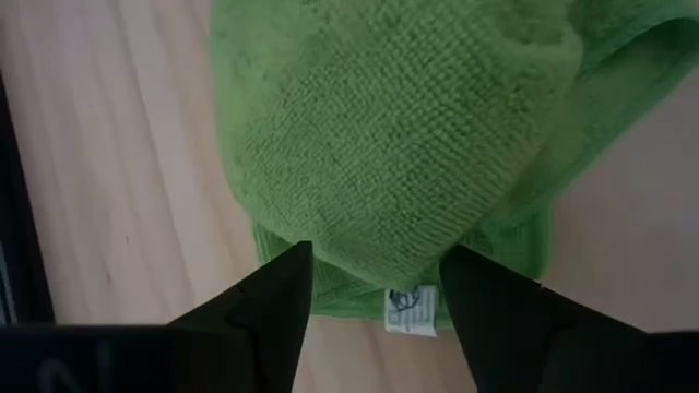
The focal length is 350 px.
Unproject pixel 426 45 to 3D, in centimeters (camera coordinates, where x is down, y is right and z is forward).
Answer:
(-3.6, 1.7, 8.2)

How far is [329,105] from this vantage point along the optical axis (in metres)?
0.10

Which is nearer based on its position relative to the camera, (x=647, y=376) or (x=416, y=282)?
(x=647, y=376)

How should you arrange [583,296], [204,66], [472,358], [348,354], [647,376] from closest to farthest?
[647,376], [472,358], [583,296], [348,354], [204,66]

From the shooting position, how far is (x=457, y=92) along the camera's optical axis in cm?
8.3

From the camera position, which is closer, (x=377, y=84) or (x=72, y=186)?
(x=377, y=84)

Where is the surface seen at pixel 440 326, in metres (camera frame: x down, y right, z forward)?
(0.044, 0.030, 0.122)

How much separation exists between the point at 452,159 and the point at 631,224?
65mm

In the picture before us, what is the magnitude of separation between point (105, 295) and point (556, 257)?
9.37 inches

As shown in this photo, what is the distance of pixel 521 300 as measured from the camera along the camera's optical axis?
69 mm

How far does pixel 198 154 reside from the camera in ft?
0.59

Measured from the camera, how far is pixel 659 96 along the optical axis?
0.10m

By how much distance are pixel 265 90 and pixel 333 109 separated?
0.02 metres

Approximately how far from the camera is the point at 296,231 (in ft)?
0.38

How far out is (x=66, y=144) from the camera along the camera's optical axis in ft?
0.73

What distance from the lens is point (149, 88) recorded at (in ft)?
0.63

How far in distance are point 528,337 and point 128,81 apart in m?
0.23

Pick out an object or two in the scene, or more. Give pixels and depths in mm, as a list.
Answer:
- white label [412, 309]: 121 mm
